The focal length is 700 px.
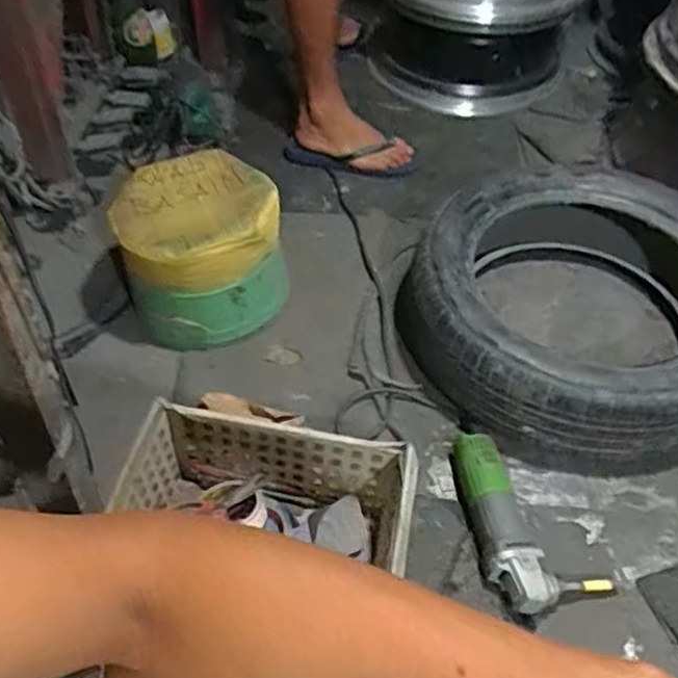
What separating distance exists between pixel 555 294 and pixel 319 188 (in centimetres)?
49.7

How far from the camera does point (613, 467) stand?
965mm

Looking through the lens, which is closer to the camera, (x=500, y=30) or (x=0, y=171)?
(x=0, y=171)

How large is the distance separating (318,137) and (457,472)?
0.869 metres

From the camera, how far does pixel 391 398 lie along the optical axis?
104.1cm

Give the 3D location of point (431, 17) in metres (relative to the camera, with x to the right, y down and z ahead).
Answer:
(0.198, -0.698, 1.626)

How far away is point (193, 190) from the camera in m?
1.106

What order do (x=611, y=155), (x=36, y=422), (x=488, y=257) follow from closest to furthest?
(x=36, y=422) < (x=488, y=257) < (x=611, y=155)

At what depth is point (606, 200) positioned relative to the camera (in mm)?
1176

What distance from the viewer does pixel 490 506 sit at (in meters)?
0.879

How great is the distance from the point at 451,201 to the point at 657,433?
0.456 m

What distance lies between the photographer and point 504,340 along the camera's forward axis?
3.030 ft

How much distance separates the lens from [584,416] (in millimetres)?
898

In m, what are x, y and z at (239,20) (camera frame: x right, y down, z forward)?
(-0.290, -0.914, 2.118)

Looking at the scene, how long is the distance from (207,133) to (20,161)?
619 mm

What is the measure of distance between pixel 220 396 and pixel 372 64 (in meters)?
1.006

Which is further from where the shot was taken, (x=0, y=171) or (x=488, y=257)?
(x=488, y=257)

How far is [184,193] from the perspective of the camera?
1.089 meters

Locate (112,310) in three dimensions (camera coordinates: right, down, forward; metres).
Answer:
(-0.384, -0.047, 1.186)

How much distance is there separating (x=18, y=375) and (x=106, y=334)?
570 mm

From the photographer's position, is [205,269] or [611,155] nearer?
[205,269]

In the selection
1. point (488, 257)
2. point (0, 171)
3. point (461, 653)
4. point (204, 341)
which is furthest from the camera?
point (488, 257)

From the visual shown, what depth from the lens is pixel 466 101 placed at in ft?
5.496
